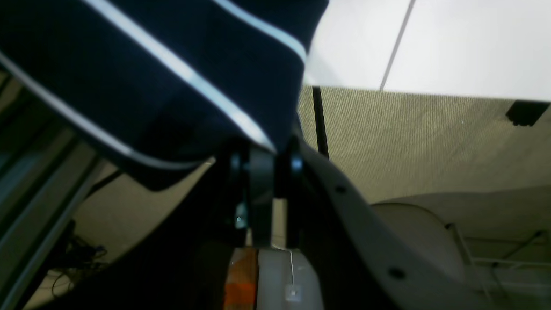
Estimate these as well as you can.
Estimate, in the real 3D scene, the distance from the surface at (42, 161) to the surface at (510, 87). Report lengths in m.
0.271
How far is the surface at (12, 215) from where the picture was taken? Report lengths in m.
0.176
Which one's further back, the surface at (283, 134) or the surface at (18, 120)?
surface at (18, 120)
